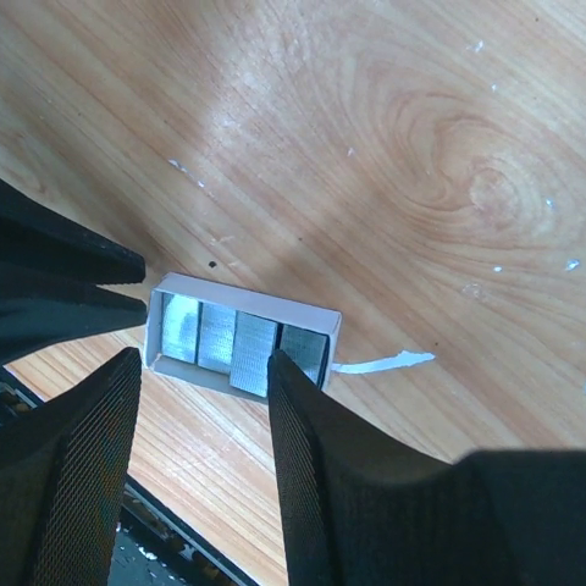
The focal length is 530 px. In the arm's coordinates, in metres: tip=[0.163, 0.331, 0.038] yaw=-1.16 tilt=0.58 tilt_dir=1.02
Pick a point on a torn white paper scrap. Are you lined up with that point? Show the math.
Torn white paper scrap: at (381, 361)
Spot straight below the gripper: (218, 339)
Offset right in the image ≈ 0.048 m
Offset up in the image ≈ -0.003 m
Image right, in the arm's axes = (cos(yaw), sin(yaw)) = (cos(-1.16), sin(-1.16)) = (0.399, -0.917)
Image up, in the arm's axes = (-sin(yaw), cos(yaw)) = (0.917, 0.399)
Move = offset right * image right + offset up * image up = 0.048 * (0.399, -0.917) + (-0.003) * (0.917, 0.399) = (0.016, -0.045) m
Target = tip + move = (0.163, 0.331) + (0.016, -0.045) = (0.179, 0.286) m
Distance to move = sqrt(0.016^2 + (-0.045)^2) = 0.048 m
Lined up (within 0.02 m)? 0.048 >= 0.02, so no
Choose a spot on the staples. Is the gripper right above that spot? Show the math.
Staples: at (236, 336)
Spot straight below the gripper: (218, 339)
Offset right in the image ≈ 0.007 m
Offset up in the image ≈ 0.003 m
Image right, in the arm's axes = (cos(yaw), sin(yaw)) = (cos(-1.16), sin(-1.16)) = (0.399, -0.917)
Image up, in the arm's axes = (-sin(yaw), cos(yaw)) = (0.917, 0.399)
Move = offset right * image right + offset up * image up = 0.007 * (0.399, -0.917) + 0.003 * (0.917, 0.399) = (0.006, -0.005) m
Target = tip + move = (0.163, 0.331) + (0.006, -0.005) = (0.169, 0.326) m
Distance to move = sqrt(0.006^2 + (-0.005)^2) = 0.008 m
Lined up (within 0.02 m)? 0.008 < 0.02, so yes
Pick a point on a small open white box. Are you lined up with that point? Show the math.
Small open white box: at (327, 327)
Spot straight below the gripper: (218, 339)
Offset right in the image ≈ 0.032 m
Offset up in the image ≈ 0.009 m
Image right, in the arm's axes = (cos(yaw), sin(yaw)) = (cos(-1.16), sin(-1.16)) = (0.399, -0.917)
Image up, in the arm's axes = (-sin(yaw), cos(yaw)) = (0.917, 0.399)
Move = offset right * image right + offset up * image up = 0.032 * (0.399, -0.917) + 0.009 * (0.917, 0.399) = (0.021, -0.026) m
Target = tip + move = (0.163, 0.331) + (0.021, -0.026) = (0.184, 0.305) m
Distance to move = sqrt(0.021^2 + (-0.026)^2) = 0.033 m
Lined up (within 0.02 m)? 0.033 >= 0.02, so no
